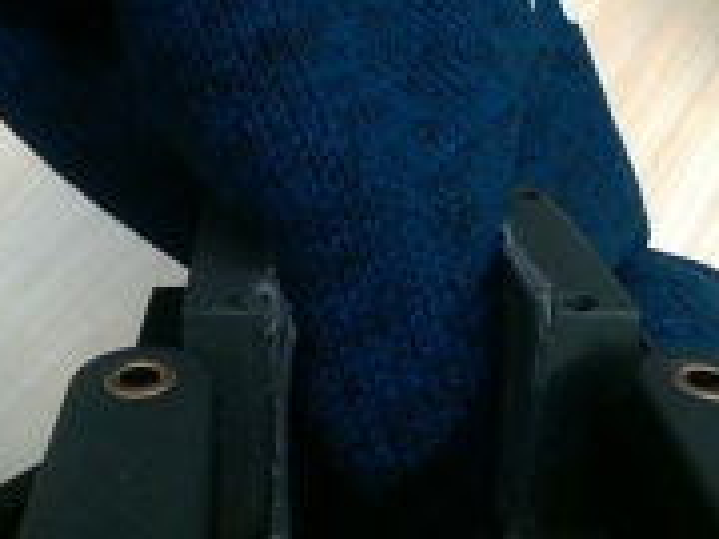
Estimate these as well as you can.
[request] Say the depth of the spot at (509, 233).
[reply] ~9.5 centimeters
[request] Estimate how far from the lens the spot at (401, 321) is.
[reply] ~8.8 centimeters
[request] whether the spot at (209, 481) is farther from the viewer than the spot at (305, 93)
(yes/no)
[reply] no
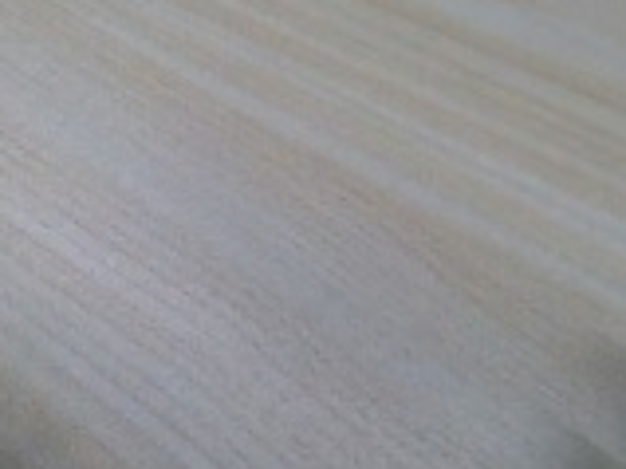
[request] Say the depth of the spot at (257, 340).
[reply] ~11.2 centimeters
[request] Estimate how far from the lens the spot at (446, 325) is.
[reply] ~11.7 centimeters
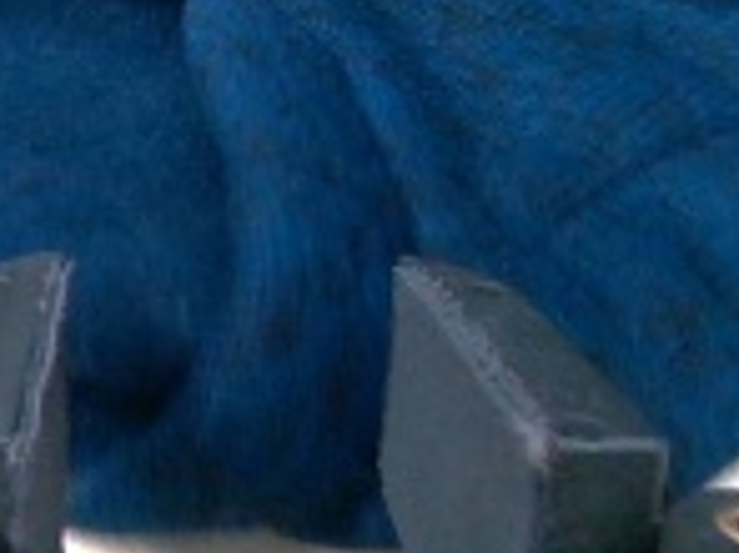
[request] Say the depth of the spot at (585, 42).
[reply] ~14.7 centimeters
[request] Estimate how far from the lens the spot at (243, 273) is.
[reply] ~11.1 centimeters
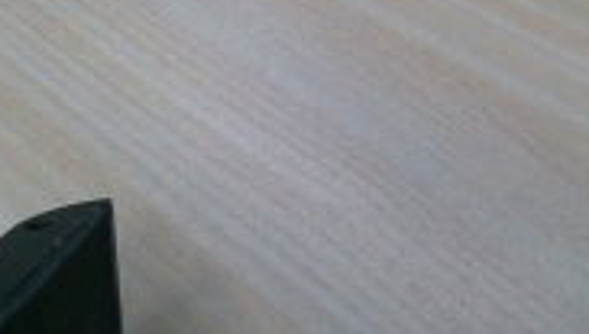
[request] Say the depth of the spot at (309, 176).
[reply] ~11.6 centimeters
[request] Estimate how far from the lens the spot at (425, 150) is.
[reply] ~11.7 centimeters
